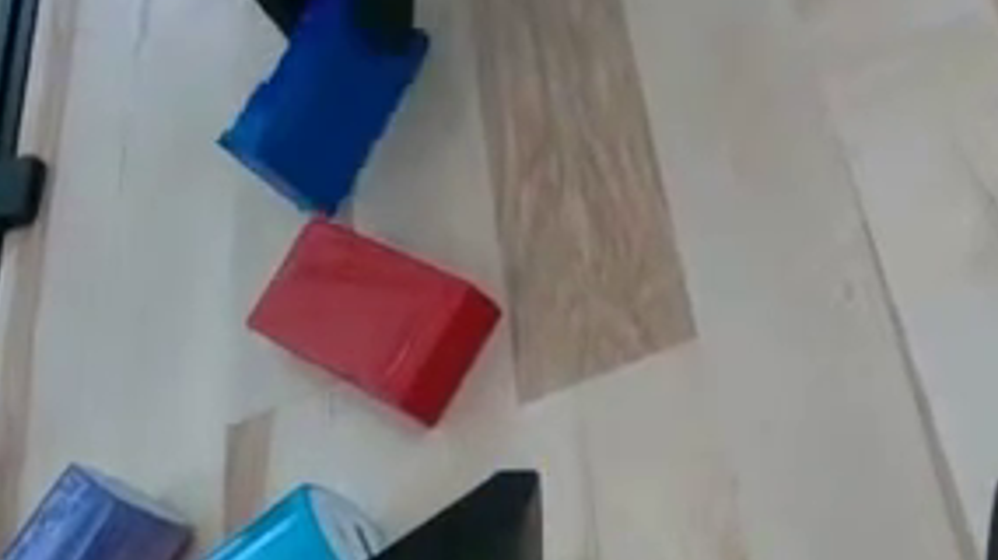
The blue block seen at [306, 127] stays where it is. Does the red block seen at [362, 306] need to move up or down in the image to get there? Up.
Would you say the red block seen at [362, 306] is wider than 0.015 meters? Yes.
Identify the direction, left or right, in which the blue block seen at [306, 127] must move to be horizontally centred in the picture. Right.
